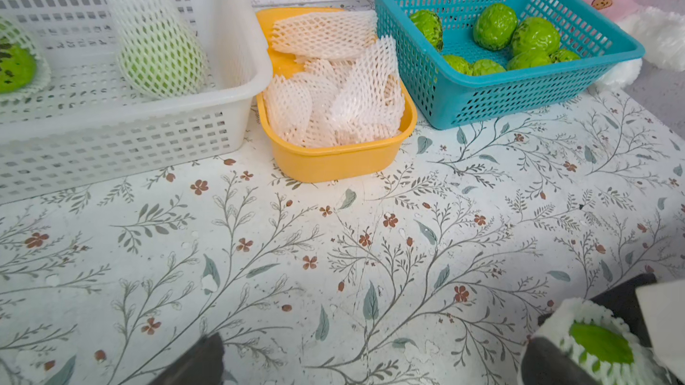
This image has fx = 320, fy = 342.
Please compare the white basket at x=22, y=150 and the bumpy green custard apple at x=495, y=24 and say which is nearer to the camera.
The white basket sits closer.
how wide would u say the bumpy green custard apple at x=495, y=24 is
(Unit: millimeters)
64 millimeters wide.
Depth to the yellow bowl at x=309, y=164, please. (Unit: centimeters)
Looks like 30.6 centimeters.
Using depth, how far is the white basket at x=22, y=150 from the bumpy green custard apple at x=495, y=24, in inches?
About 23.4 inches.
